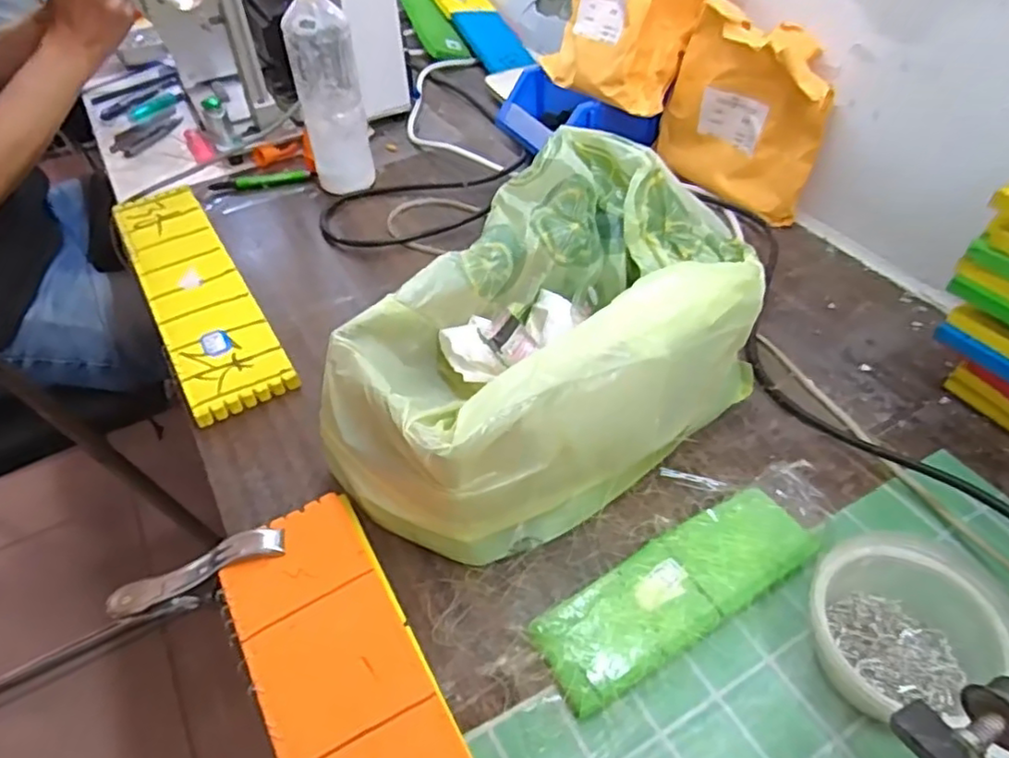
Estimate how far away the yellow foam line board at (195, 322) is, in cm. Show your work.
Edges: (156, 192), (250, 408)
Physical span ≈ 21.9 cm
Apparent span = √((250 − 156)² + (408 − 192)²) = 236 px
Focal length ≈ 650 px
Depth = focal length × physical span ÷ apparent span = 650 × 21.9 ÷ 236 = 60.3 cm
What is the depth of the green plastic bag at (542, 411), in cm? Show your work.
Edges: (368, 516), (713, 210)
Physical span ≈ 32.3 cm
Apparent span = √((713 − 368)² + (516 − 210)²) = 461 px
Depth = focal length × physical span ÷ apparent span = 650 × 32.3 ÷ 461 = 45.5 cm
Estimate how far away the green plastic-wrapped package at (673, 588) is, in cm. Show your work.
Edges: (552, 674), (791, 514)
Physical span ≈ 17.2 cm
Apparent span = √((791 − 552)² + (674 − 514)²) = 288 px
Depth = focal length × physical span ÷ apparent span = 650 × 17.2 ÷ 288 = 38.8 cm
